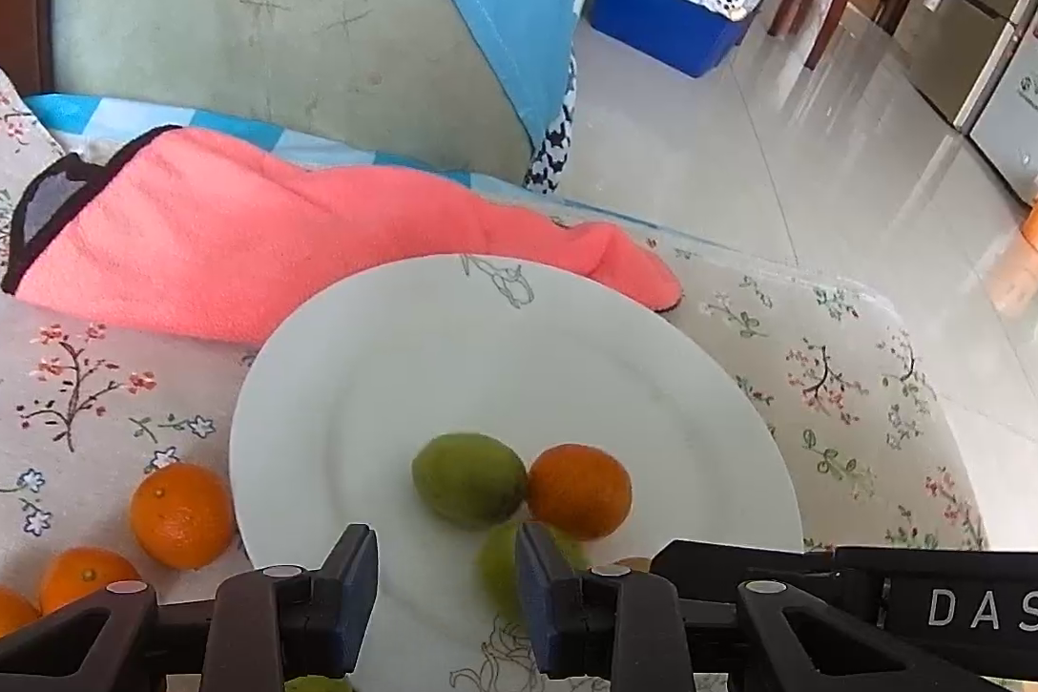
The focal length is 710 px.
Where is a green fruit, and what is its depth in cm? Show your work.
Position in the image: (473, 483)
Opposite edges: (418, 453), (520, 504)
Span in pixels = sqrt((520 - 418)^2 + (504 - 453)^2) = 114 px
Actual span: about 3.6 cm
Depth = focal length * actual span / span in pixels = 710 * 3.6 / 114 = 22.4 cm
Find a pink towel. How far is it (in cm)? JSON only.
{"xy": [197, 233], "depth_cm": 26.3}
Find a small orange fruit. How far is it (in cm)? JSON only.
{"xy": [80, 569], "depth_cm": 16.6}
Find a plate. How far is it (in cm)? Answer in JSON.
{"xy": [526, 353], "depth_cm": 28.5}
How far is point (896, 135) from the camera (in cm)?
198.0
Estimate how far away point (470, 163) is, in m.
0.406
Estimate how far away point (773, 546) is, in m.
0.237
